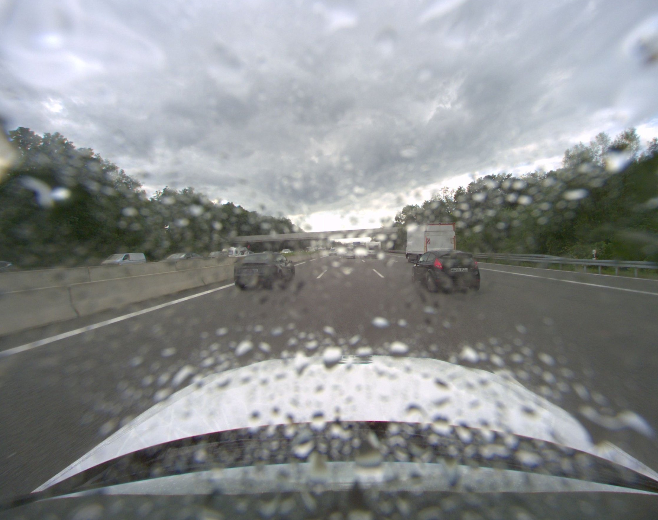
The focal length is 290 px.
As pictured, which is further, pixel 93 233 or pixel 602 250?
pixel 93 233

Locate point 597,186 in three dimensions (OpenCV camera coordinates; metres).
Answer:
(19.51, -5.24, 19.47)

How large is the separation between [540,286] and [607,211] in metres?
15.8

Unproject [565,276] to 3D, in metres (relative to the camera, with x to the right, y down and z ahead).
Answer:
(11.31, 0.78, 13.05)

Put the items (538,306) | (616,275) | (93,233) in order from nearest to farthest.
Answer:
(538,306)
(616,275)
(93,233)

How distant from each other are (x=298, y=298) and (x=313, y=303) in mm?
1049

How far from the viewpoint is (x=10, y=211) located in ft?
122

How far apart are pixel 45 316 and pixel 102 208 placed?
62.2m

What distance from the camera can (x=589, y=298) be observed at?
24.8ft

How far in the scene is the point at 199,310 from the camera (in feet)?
24.8

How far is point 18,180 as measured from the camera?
126 feet

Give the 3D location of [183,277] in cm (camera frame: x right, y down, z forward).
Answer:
(-578, 65, 1190)

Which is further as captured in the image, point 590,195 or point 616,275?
point 590,195

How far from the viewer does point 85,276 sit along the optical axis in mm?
12660

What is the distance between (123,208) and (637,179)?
73.1 meters

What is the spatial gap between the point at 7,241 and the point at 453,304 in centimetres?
5835

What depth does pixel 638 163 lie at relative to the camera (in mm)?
18146

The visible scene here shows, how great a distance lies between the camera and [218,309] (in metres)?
7.67

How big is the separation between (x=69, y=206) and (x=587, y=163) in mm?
63732

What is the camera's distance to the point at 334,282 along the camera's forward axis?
12856mm

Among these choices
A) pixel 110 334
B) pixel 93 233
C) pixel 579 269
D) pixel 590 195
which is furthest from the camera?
pixel 93 233

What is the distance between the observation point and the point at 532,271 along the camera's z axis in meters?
16.1

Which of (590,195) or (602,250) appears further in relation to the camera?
(590,195)
